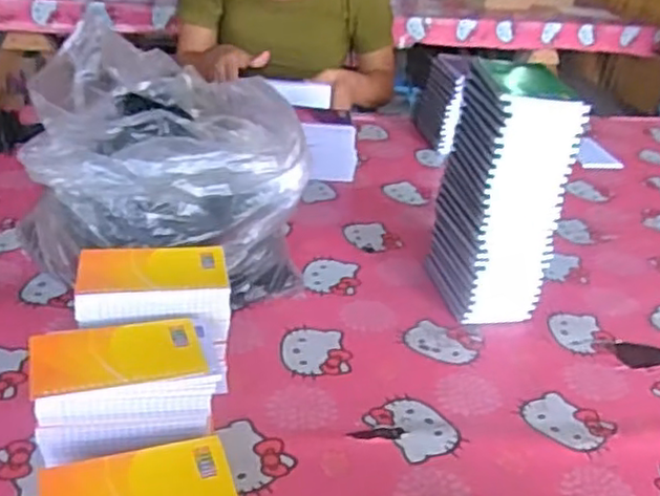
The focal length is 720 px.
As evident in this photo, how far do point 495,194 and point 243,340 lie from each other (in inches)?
12.07

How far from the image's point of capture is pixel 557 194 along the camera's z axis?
0.754 metres

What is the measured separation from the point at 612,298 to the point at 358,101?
697mm

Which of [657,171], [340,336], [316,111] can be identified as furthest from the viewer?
[657,171]

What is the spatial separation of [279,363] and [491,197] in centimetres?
28.0

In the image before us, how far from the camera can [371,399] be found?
704mm

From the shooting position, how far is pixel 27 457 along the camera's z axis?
60.4 centimetres

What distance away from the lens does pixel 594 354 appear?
2.622 feet

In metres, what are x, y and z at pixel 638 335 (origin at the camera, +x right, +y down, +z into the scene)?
(0.370, 0.104, 0.848)

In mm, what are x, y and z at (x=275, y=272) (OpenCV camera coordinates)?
(-64, 28, 841)

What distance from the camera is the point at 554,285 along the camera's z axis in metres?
0.930

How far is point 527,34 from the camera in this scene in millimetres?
2601

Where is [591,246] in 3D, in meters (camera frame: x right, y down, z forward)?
(0.384, -0.001, 1.044)

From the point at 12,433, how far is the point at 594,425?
54.2cm

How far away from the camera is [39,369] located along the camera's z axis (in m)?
0.553

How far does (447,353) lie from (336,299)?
15.3 centimetres

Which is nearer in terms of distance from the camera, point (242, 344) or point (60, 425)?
point (60, 425)

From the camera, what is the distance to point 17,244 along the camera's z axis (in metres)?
0.909

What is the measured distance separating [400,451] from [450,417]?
0.074 metres

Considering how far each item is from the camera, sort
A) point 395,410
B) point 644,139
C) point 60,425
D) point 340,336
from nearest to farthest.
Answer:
point 60,425 → point 395,410 → point 340,336 → point 644,139

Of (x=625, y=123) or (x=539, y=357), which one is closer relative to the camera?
(x=539, y=357)

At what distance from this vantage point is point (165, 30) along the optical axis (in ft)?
7.317

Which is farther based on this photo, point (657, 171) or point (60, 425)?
point (657, 171)
